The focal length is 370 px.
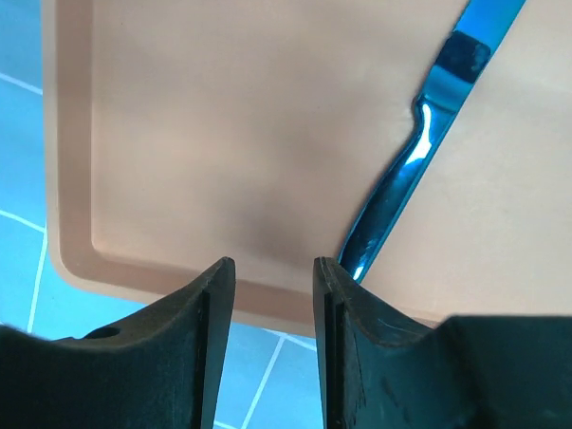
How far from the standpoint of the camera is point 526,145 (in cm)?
16.1

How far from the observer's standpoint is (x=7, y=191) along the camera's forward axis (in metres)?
0.23

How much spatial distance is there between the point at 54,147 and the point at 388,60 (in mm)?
161

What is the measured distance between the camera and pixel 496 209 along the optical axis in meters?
0.17

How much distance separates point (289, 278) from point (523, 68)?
0.465ft

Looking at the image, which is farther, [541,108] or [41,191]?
[41,191]

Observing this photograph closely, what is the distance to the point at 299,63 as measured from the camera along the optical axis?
0.562ft

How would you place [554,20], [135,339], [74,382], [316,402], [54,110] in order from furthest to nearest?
[316,402], [54,110], [554,20], [135,339], [74,382]

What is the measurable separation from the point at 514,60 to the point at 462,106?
0.088 feet

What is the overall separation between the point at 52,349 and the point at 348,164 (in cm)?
15.3

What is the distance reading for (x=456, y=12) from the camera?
6.09 inches

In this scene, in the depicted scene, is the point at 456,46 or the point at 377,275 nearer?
the point at 456,46

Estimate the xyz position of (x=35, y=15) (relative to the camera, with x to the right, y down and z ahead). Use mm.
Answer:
(-135, -107, 204)

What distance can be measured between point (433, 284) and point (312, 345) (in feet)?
0.27

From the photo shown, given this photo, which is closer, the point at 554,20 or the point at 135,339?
the point at 135,339

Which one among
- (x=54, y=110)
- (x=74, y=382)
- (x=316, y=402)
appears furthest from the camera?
(x=316, y=402)

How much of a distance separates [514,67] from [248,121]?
119mm

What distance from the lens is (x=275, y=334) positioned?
22.3 cm

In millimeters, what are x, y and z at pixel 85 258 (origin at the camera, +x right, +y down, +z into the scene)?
(-108, 24, 202)

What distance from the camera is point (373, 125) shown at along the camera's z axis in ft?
0.56

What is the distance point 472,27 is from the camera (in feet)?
0.50

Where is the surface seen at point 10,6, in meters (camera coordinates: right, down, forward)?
(-0.148, -0.112, 0.205)

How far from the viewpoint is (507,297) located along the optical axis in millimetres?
176
